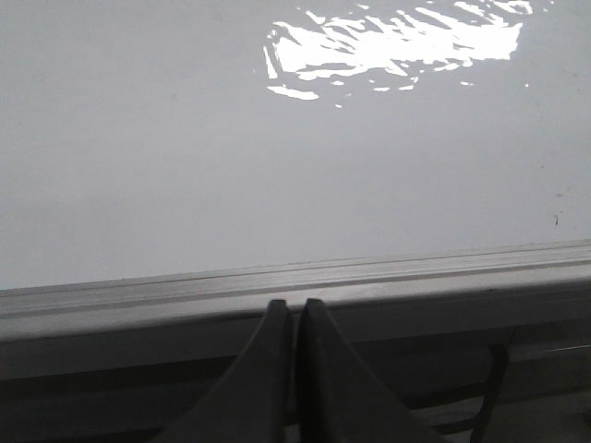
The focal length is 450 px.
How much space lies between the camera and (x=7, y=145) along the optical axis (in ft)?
0.59

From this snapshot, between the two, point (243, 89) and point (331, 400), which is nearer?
point (331, 400)

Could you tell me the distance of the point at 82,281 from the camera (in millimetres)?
173

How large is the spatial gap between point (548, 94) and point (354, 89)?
0.309 ft

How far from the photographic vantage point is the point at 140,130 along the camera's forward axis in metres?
0.19

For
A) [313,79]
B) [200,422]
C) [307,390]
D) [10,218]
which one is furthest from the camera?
[313,79]

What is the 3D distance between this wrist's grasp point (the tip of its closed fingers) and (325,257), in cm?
7.0

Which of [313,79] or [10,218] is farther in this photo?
[313,79]

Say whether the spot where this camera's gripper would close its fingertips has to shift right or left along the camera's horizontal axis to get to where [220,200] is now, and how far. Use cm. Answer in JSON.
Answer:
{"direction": "left", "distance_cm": 3.1}

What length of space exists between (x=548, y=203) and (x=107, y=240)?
0.615ft

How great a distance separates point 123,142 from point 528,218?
0.18m

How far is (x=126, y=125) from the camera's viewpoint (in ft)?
0.62

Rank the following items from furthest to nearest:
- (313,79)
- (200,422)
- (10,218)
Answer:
1. (313,79)
2. (10,218)
3. (200,422)

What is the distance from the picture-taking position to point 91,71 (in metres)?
0.19

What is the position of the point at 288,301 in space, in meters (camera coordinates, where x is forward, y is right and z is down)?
(0.160, -0.003, 0.035)

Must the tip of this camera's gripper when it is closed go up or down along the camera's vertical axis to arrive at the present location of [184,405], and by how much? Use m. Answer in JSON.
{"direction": "down", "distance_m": 0.050}

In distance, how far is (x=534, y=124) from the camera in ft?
0.70

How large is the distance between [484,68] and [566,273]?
0.10 m

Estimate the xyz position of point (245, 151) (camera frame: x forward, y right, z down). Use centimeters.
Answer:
(19.2, -2.2, -2.2)

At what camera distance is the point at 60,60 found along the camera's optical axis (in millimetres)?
193

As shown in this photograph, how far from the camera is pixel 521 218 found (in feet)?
0.66

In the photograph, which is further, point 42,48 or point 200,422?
point 42,48

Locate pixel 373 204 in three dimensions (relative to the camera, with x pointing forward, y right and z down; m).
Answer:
(0.195, 0.033, 0.001)

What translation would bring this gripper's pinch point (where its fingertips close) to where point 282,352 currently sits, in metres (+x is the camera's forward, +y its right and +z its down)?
(-0.030, -0.002, -0.005)

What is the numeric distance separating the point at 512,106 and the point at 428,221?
71 mm

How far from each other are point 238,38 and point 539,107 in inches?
5.64

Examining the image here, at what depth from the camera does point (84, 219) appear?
0.18m
